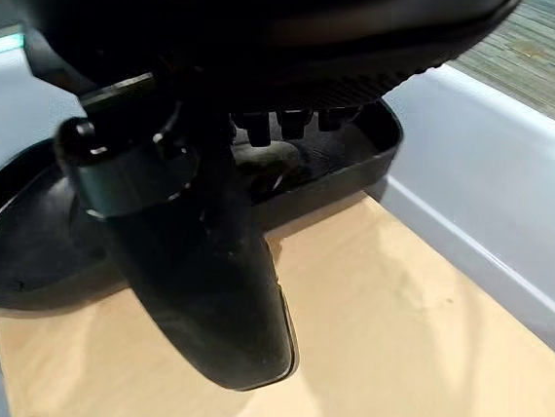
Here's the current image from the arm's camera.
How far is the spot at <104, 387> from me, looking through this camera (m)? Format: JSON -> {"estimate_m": 0.147}
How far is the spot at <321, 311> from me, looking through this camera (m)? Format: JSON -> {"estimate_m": 0.166}
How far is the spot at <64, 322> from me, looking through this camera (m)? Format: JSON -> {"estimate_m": 0.167}
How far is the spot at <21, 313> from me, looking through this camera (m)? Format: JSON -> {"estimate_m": 0.169}
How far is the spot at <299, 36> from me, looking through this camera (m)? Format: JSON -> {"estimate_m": 0.049}
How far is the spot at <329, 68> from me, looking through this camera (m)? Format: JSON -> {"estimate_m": 0.053}
